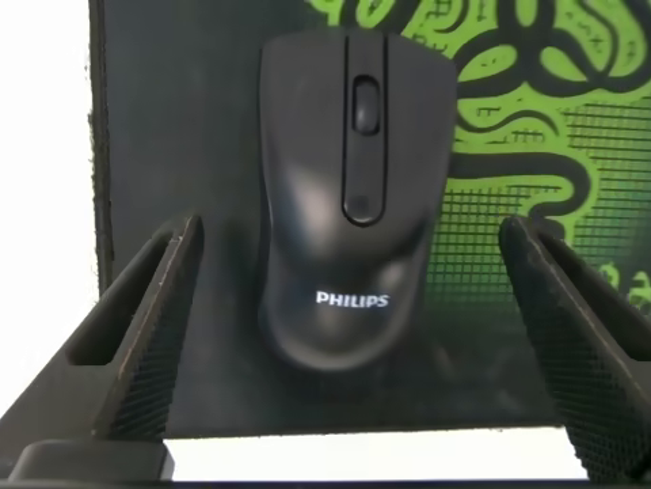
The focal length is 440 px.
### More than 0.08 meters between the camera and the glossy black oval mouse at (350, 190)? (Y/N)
Y

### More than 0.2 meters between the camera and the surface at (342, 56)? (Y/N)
N

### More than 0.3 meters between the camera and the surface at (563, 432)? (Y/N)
N

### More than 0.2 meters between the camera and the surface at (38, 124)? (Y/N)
N

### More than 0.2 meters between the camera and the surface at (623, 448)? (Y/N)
N

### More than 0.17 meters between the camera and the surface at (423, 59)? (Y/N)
N

